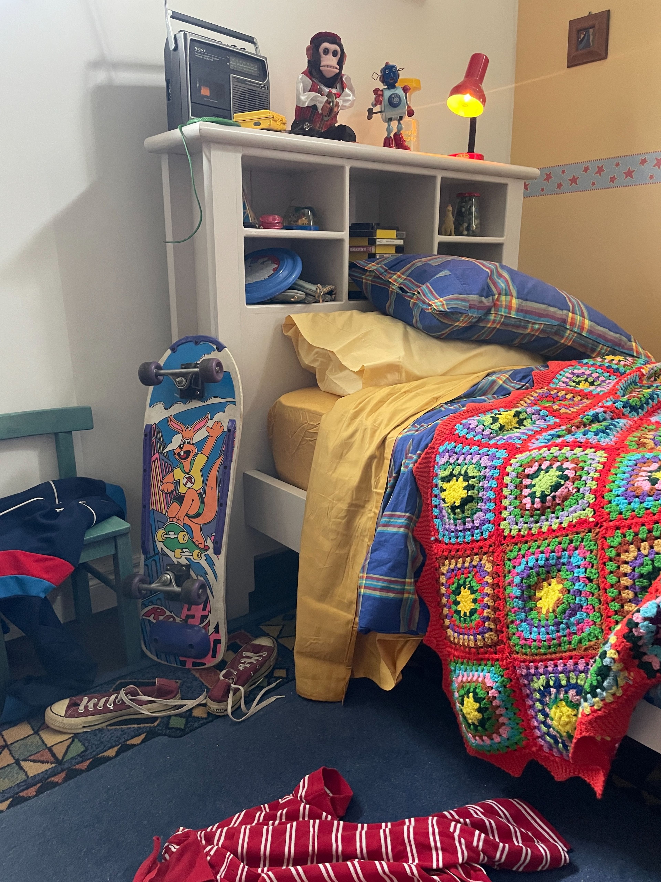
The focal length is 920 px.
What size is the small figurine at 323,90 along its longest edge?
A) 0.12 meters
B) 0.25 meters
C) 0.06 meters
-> B
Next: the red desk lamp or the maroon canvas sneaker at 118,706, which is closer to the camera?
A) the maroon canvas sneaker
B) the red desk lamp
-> A
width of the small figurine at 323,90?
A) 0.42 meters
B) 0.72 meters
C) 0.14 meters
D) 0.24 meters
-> C
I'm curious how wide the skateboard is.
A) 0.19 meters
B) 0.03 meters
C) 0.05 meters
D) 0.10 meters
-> A
